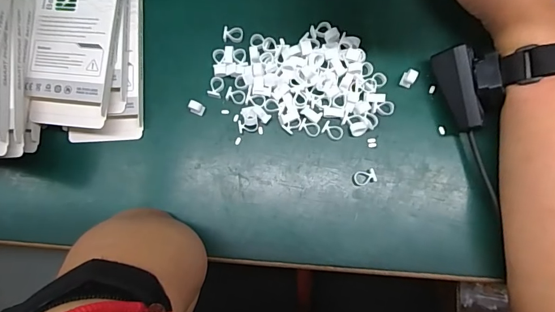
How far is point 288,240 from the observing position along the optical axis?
347 mm

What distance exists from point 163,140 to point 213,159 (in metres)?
0.052

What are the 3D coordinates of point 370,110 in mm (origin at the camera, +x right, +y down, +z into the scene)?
(80, -39, 356)

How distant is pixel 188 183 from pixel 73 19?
176 millimetres

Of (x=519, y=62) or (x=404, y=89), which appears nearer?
(x=519, y=62)

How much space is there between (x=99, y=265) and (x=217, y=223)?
197 millimetres

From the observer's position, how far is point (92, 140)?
360 millimetres

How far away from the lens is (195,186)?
0.352 meters

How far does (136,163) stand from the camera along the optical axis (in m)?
0.357

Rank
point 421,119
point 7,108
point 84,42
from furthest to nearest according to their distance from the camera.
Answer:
point 421,119 → point 84,42 → point 7,108

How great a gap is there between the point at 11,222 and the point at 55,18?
0.640 ft

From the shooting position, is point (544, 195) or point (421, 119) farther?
point (421, 119)

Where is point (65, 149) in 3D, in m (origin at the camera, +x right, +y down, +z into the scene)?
(-0.204, -0.006, 0.355)

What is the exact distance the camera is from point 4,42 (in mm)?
291

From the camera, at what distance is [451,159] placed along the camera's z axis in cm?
36.0

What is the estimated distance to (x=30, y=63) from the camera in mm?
325

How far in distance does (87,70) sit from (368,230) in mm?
280

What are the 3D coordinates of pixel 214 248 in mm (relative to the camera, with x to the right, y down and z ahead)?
(-58, 85, 347)

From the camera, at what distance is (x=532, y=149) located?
308 millimetres

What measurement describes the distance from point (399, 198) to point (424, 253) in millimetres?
51

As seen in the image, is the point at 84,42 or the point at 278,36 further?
the point at 278,36

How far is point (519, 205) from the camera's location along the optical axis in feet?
1.024

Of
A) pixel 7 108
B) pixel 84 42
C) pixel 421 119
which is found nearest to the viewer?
pixel 7 108
